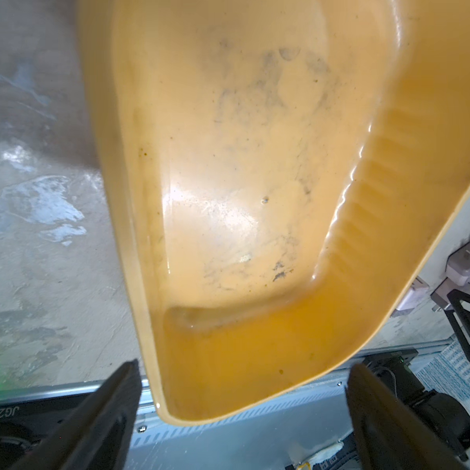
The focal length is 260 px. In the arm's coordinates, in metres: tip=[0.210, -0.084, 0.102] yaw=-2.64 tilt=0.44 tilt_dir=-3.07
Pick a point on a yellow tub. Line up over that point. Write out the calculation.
Yellow tub: pixel (301, 129)
Spot straight below the gripper: (192, 233)
Error right in the picture ≈ 0.068 m
Error up in the picture ≈ 0.051 m
Picture right, in the arm's axes = (cos(yaw), sin(yaw)) = (cos(-2.64), sin(-2.64)) = (-0.877, -0.481)
Picture up, in the arm's axes = (-sin(yaw), cos(yaw)) = (0.481, -0.877)
Move = error right × picture right + error up × picture up = 0.068 × (-0.877, -0.481) + 0.051 × (0.481, -0.877) = (-0.035, -0.077) m
Goal = tip + move = (0.210, -0.084) + (-0.035, -0.077) = (0.175, -0.161) m
Distance to move = √((-0.035)² + (-0.077)²) = 0.085 m
Lined up before moving (within 0.02 m)? 0.085 ≥ 0.02, so no
